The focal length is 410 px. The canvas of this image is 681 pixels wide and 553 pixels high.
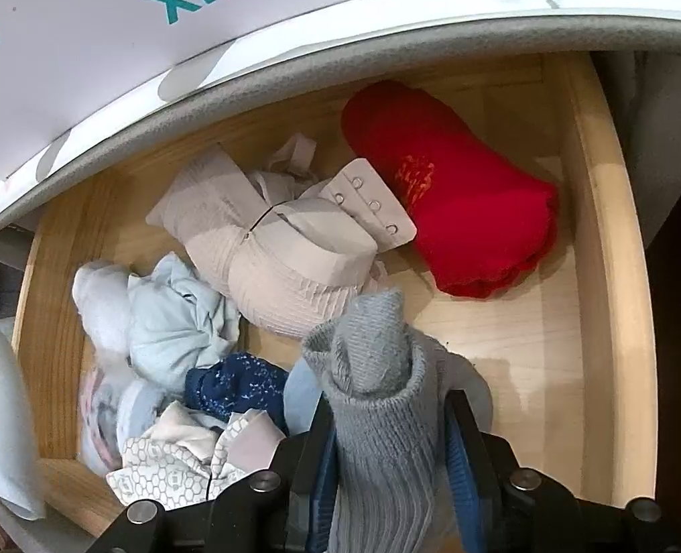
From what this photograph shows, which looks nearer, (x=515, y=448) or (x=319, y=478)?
(x=319, y=478)

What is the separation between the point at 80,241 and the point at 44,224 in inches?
1.66

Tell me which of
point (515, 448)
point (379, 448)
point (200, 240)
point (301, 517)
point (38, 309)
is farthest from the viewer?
point (38, 309)

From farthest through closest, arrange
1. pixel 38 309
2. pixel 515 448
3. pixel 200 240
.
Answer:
pixel 38 309, pixel 200 240, pixel 515 448

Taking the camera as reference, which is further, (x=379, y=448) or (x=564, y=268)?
(x=564, y=268)

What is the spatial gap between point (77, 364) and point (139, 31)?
312 millimetres

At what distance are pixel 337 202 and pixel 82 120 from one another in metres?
0.129

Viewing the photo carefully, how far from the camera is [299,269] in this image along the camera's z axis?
0.168m

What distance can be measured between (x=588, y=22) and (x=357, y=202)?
12.4cm

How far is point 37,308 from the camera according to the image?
0.937 feet

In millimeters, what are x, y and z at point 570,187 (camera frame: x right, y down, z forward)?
(108, -44, 171)

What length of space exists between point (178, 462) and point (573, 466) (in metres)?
0.179

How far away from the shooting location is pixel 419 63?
0.095 meters

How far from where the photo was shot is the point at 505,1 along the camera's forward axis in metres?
0.079

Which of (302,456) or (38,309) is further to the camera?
(38,309)

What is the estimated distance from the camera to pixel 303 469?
83mm

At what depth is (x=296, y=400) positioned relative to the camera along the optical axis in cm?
17.3

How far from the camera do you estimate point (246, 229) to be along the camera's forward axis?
20.0cm

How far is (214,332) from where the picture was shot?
0.229m

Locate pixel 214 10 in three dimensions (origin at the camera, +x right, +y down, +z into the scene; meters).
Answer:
(-0.041, -0.082, 0.105)

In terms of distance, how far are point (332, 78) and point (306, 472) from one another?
0.323 ft

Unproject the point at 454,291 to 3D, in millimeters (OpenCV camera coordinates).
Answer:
(54, 7, 191)

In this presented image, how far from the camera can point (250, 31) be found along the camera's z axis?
0.114 metres
